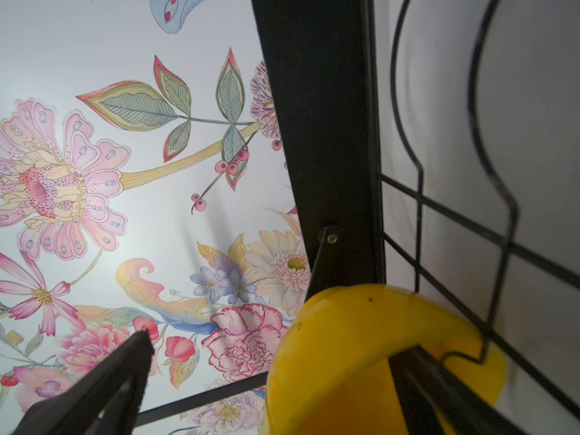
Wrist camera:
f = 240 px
The camera sees pixel (20, 179) at a depth of 0.212 meters.
Pixel (153, 100) has a depth from the camera of 0.218 meters.
The estimated depth of pixel (172, 122) from the camera is 0.228 meters.
Of pixel (242, 307) and pixel (62, 31), the one farther from the camera is pixel (242, 307).
Pixel (480, 63) has a depth from the camera of 0.071 meters.
The range from the camera to pixel (193, 327) is 0.316 meters.
Pixel (153, 100) and pixel (242, 307) sit about 0.248 meters from each other.
distance from pixel (193, 327) to pixel (62, 31) is roughly 0.320 meters
